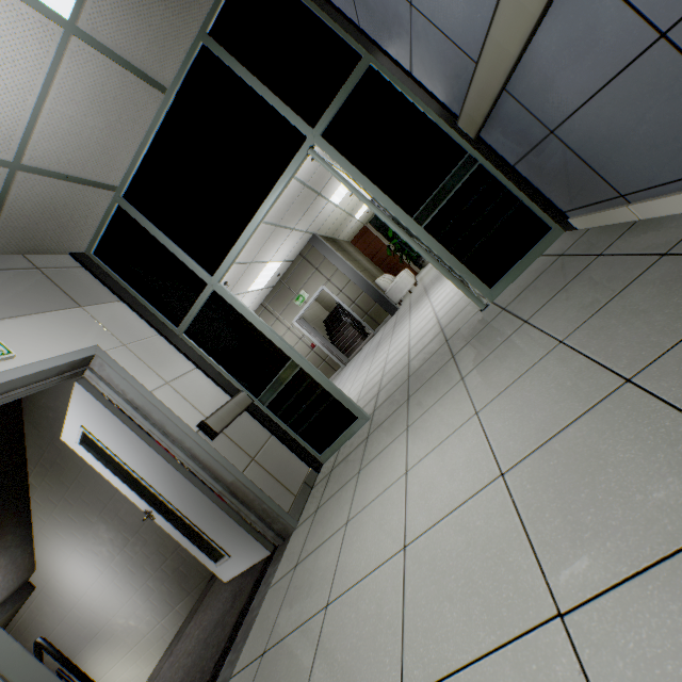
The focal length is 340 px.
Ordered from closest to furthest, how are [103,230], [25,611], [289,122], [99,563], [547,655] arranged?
[547,655]
[289,122]
[103,230]
[99,563]
[25,611]

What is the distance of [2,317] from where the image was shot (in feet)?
7.91

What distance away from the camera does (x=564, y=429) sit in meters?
1.13

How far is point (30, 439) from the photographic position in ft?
13.8

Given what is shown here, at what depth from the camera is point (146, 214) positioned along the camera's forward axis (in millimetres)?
3309

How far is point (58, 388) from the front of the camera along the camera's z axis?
154 inches

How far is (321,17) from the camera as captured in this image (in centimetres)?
261

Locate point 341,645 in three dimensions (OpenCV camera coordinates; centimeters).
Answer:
(0, 112, 125)

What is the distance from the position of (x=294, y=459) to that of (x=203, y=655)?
1.50 meters

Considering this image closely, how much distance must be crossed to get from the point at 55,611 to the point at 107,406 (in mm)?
4621

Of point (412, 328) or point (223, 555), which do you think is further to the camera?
point (412, 328)

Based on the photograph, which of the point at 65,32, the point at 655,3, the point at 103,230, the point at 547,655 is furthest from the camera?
the point at 103,230

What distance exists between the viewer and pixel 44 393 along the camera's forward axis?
13.0 feet

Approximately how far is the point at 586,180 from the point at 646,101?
739 mm

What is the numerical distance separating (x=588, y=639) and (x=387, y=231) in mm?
15911

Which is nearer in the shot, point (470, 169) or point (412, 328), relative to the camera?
point (470, 169)

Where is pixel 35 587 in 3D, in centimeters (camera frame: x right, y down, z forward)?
(-435, 352, 486)

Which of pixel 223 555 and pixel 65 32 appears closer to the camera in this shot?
pixel 65 32

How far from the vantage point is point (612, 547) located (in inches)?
29.7

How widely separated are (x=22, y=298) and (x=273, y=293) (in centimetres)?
798

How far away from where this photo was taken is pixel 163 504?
10.2ft

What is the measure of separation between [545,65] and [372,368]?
15.0 ft

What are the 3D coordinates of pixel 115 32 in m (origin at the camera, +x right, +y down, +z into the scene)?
(-1.54, -2.11, 2.34)
